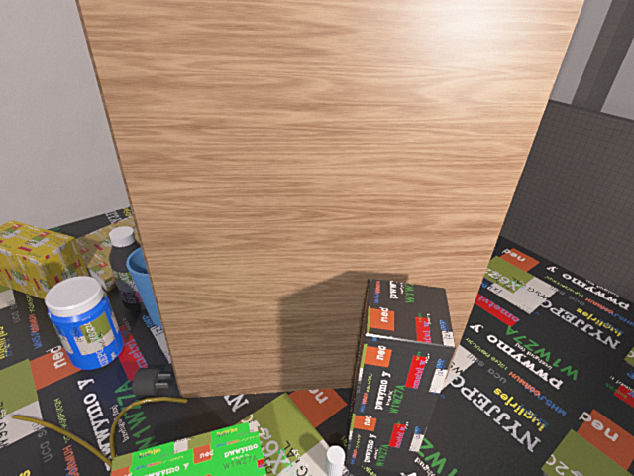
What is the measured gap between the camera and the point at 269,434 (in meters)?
0.435

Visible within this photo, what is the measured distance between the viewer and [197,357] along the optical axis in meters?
0.430

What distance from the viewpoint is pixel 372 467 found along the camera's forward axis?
409 mm

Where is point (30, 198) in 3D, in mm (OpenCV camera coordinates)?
(-608, -83, 832)

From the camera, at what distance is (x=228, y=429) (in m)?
0.365

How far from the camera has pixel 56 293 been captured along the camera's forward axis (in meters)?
0.452

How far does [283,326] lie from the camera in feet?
1.364

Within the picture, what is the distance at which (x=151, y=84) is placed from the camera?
0.268 metres

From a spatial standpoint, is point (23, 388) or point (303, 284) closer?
point (303, 284)

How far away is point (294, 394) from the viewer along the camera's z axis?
0.478 metres

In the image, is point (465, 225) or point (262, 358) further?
point (262, 358)

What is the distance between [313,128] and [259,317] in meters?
0.205

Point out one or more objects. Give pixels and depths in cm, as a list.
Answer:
- box (397, 373): 32.0 cm
- plug (148, 381): 45.8 cm
- jar (84, 321): 44.9 cm

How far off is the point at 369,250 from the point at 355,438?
0.186m

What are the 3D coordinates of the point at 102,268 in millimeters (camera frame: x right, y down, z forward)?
(-340, 48, 622)

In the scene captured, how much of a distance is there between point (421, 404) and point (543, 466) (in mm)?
199

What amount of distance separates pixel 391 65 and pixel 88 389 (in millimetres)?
487

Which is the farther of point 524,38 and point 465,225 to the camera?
point 465,225
